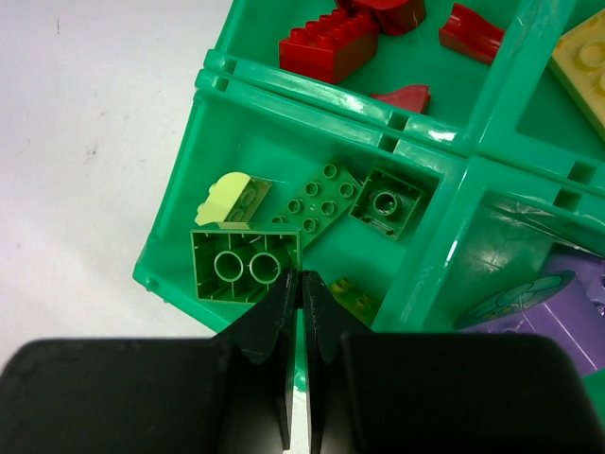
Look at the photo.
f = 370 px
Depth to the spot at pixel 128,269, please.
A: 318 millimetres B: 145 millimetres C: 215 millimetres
A

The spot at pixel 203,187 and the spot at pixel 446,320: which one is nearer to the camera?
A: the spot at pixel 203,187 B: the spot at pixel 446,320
B

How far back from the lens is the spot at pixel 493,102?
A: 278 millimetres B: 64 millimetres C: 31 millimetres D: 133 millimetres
D

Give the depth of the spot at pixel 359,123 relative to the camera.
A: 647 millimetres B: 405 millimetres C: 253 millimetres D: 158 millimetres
D

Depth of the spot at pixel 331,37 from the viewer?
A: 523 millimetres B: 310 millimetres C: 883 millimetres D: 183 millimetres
D

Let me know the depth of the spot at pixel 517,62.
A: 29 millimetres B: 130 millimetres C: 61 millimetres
B

